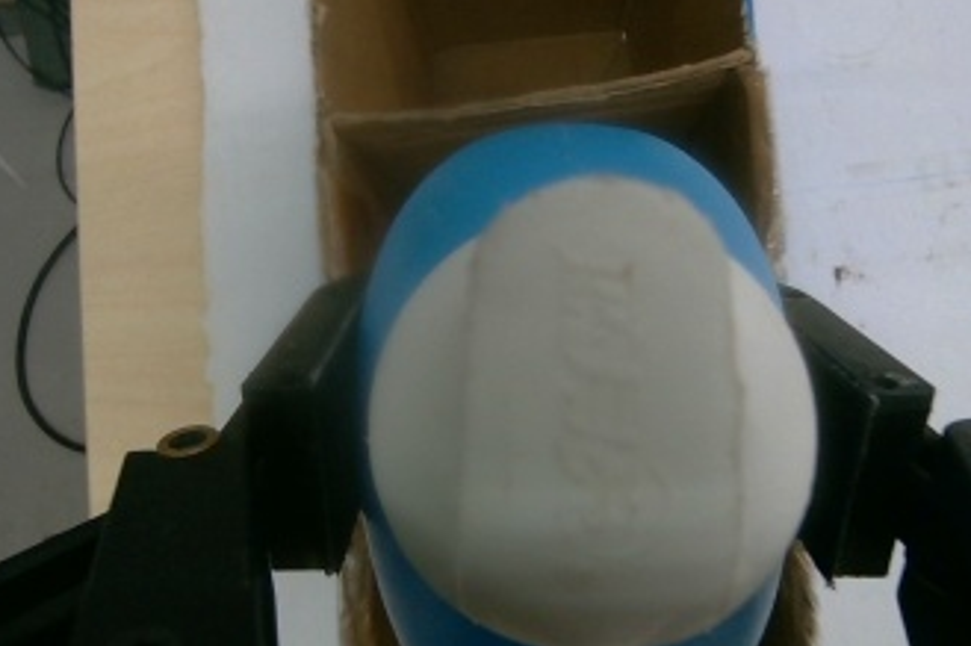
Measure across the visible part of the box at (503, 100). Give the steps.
Physical size ≈ 9.8 cm
Edge pixels: (319, 109), (761, 89)
Size in the image = √((761 − 319)² + (109 − 89)²) = 442 px
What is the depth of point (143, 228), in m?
0.347
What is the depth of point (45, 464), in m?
1.044
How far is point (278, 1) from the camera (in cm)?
33.9
